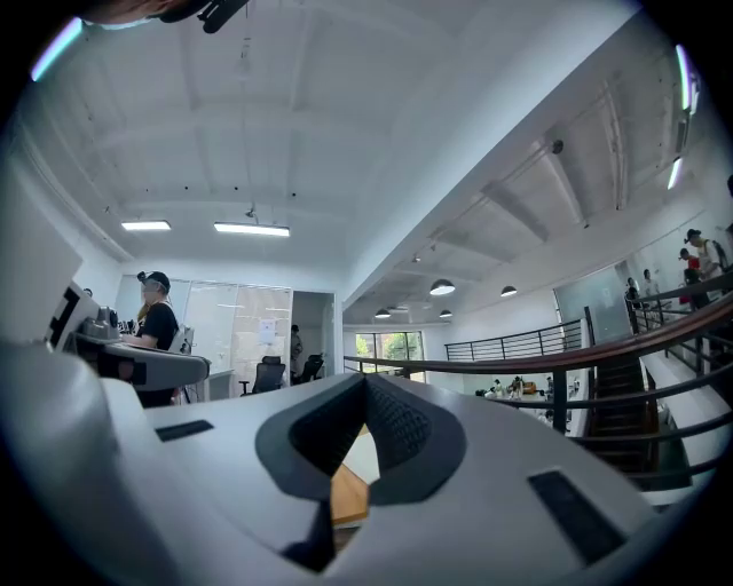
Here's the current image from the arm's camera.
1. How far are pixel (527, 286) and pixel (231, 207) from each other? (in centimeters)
824.8 centimeters
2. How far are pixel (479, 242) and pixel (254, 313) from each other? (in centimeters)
563.5 centimeters
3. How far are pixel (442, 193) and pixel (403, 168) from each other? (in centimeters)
96.5 centimeters
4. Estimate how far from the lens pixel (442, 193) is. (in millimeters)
1167 millimeters
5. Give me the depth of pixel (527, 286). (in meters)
4.507 meters
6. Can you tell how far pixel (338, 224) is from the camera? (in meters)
3.440 meters
